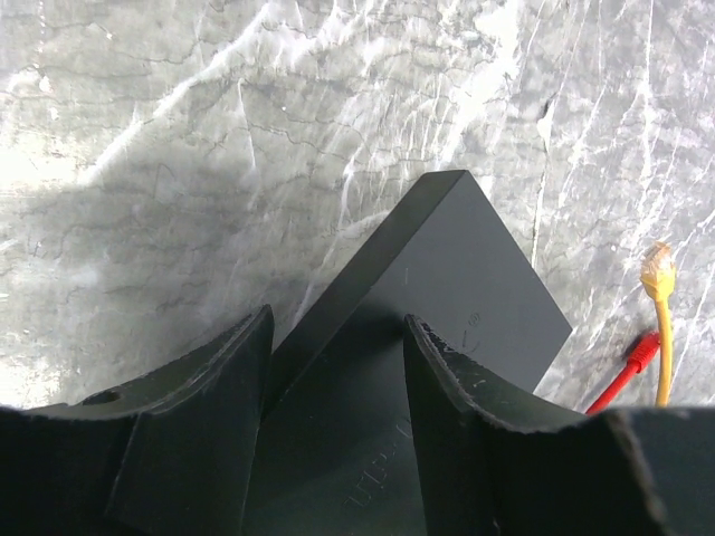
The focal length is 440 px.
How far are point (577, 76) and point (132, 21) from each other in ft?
0.66

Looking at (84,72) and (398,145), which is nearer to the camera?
(84,72)

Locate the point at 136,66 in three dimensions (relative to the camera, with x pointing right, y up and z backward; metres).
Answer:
(-0.063, 0.059, -0.125)

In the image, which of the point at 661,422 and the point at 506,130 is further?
the point at 506,130

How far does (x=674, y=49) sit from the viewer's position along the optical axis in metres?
0.26

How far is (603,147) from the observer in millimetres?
236

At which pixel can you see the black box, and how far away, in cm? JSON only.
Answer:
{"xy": [447, 290], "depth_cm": 16.1}

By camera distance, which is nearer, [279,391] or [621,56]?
[279,391]

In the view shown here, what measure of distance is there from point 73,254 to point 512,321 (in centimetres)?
15.8

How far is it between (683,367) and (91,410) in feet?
1.24

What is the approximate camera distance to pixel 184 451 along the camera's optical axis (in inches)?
2.94

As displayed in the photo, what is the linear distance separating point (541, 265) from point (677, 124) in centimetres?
14.5

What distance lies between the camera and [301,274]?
158 mm

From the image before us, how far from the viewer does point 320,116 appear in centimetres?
15.4

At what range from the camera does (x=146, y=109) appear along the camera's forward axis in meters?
0.13

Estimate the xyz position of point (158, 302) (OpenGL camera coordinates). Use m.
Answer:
(-0.062, -0.010, -0.136)

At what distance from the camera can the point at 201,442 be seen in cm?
8.3

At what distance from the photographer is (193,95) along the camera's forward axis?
13.3 cm
